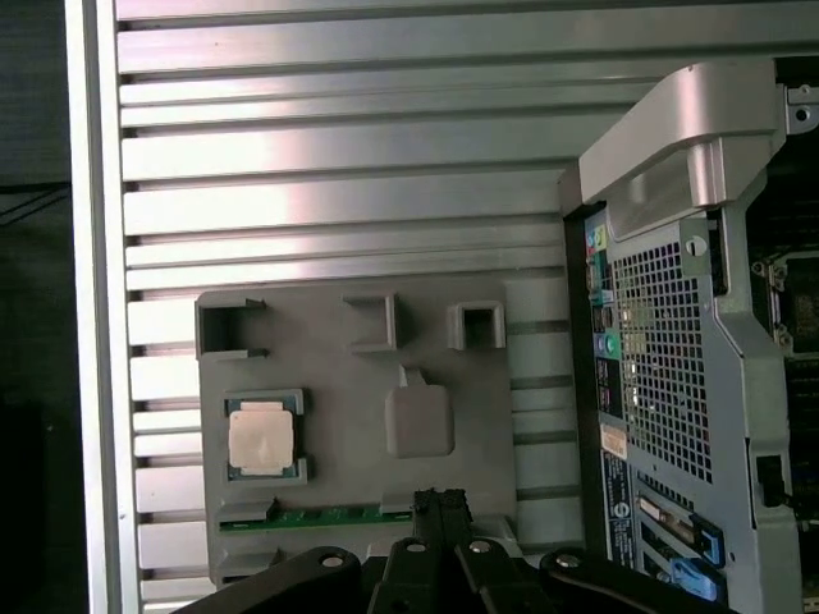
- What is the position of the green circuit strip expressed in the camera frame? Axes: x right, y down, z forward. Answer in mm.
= (-34, 136, 340)
